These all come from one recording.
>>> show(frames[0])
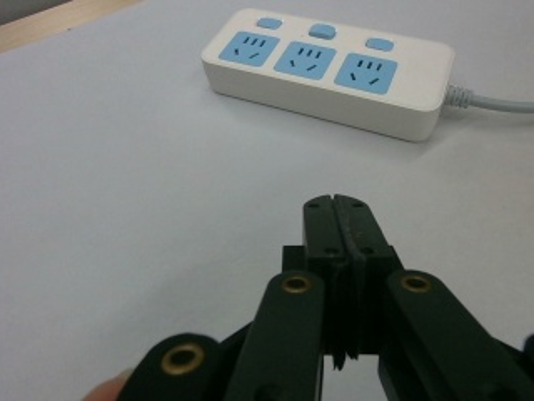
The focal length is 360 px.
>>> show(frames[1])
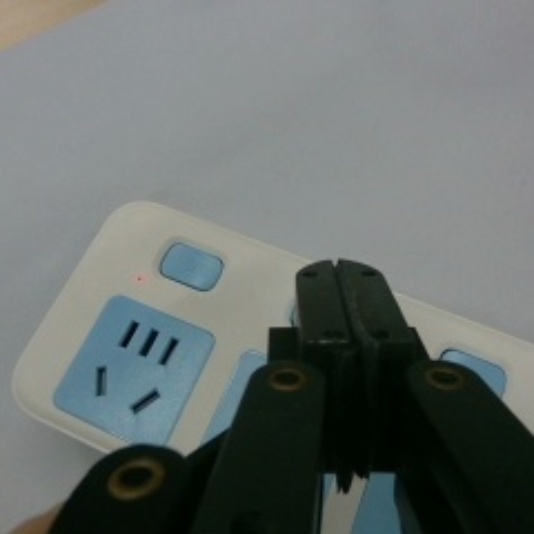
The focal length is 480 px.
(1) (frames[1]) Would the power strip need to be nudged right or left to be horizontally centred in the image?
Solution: right
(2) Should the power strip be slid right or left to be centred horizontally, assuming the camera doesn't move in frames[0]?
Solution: left
